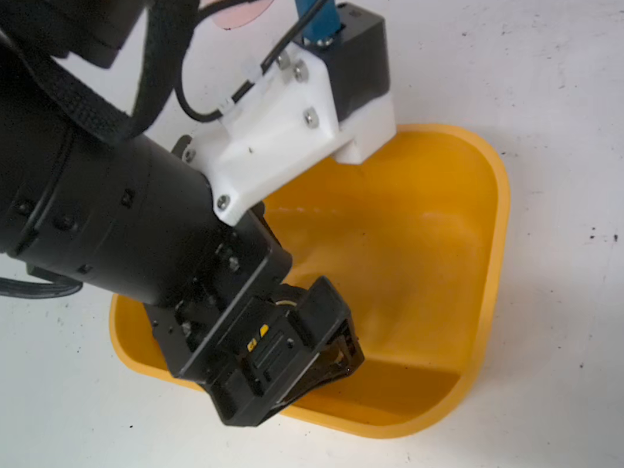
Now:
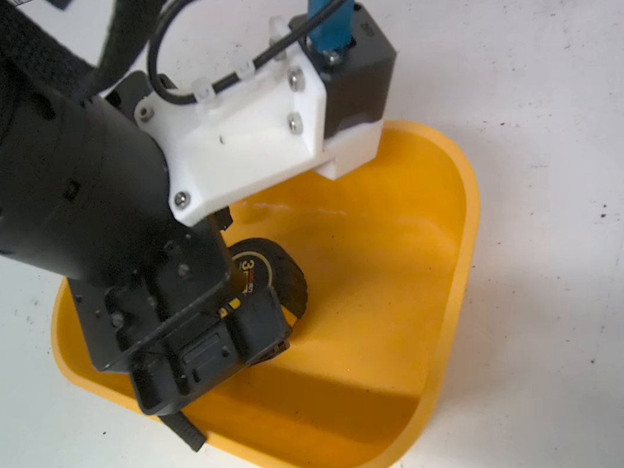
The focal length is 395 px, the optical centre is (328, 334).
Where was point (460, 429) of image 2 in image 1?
[462, 425]
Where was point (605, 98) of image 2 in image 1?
[595, 133]
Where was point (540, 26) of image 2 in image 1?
[537, 67]
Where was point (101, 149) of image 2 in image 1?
moved
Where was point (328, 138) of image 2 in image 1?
moved
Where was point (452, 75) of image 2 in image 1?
[458, 109]
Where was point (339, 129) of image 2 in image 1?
moved
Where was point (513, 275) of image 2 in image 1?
[511, 288]
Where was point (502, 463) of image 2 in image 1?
[500, 455]
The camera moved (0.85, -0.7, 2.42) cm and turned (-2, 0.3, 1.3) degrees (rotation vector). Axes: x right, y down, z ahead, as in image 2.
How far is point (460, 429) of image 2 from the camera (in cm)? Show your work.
Match in image 1: (462, 425)
Lens distortion: small
With the camera's turn undone = (462, 425) rotated by (2, -0.3, -1.3) degrees = (461, 407)
Shift in y = 407 − 429 = -22 px
Pixels from centre = 407 − 334 = 73 px
Depth = (focal length × move down − pixels from centre × move ahead) ÷ shift = (395 × (-0.7) − 73 × 2.42) ÷ (-22) = (-276.5 − 176.66) ÷ (-22) = -453.16 ÷ (-22) = 20.6 cm
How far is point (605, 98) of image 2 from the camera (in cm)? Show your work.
Match in image 1: (595, 133)
Lens distortion: small, but non-square pixels can throw off triangulation
Estimated depth ≈ 22.4 cm
